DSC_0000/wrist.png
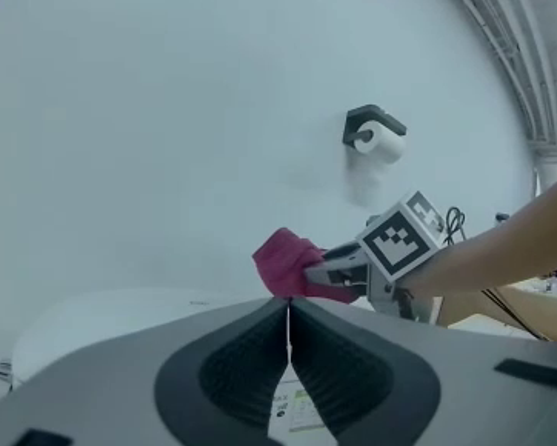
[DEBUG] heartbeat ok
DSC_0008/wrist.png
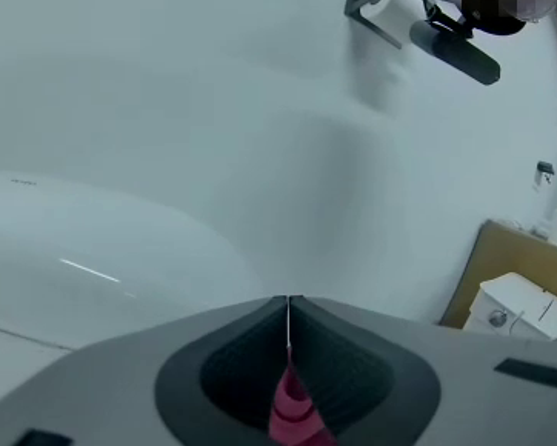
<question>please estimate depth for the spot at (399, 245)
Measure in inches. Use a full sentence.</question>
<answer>Seen from the camera, the spot at (399, 245) lies at a depth of 23.4 in.</answer>
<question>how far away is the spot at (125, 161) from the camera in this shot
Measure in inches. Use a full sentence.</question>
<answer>The distance from the camera to the spot at (125, 161) comes out to 12.3 in.</answer>
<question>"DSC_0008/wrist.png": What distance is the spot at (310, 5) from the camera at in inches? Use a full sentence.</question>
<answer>From the lens, the spot at (310, 5) is about 12.0 in away.</answer>
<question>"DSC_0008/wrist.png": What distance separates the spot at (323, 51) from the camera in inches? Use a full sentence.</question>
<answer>The spot at (323, 51) sits 13.6 in from the camera.</answer>
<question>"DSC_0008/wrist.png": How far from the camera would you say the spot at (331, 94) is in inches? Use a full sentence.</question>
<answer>The spot at (331, 94) lies at roughly 15.1 in from the camera.</answer>
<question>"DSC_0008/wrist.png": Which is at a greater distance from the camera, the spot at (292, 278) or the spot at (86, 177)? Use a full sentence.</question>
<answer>Of the spot at (292, 278) and the spot at (86, 177), the more distant from the viewpoint is the spot at (292, 278).</answer>
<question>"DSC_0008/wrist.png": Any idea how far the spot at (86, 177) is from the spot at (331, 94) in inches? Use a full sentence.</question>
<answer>The actual distance between the spot at (86, 177) and the spot at (331, 94) is close to 17.5 in.</answer>
